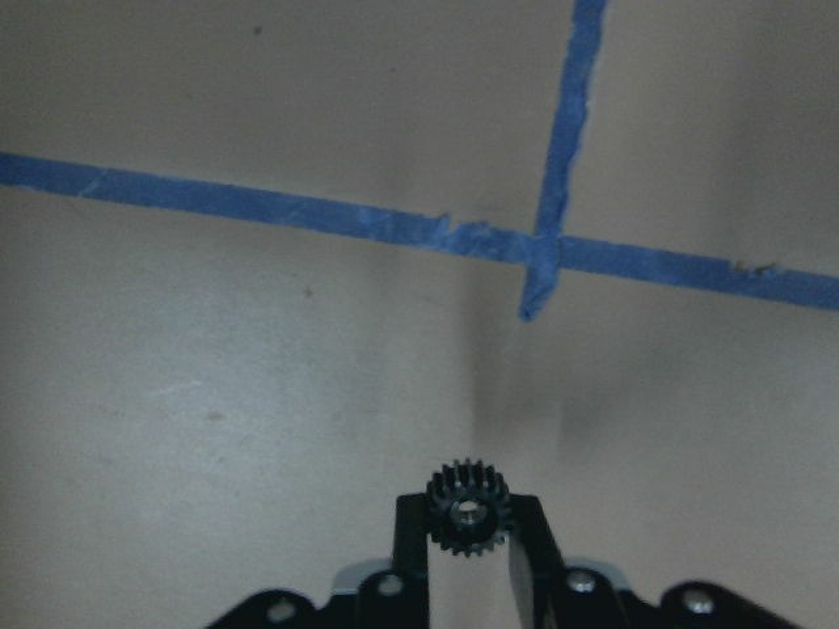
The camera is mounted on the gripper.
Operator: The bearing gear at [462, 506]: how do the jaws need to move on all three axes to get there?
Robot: 1 mm to the left, 8 mm up, 2 mm back
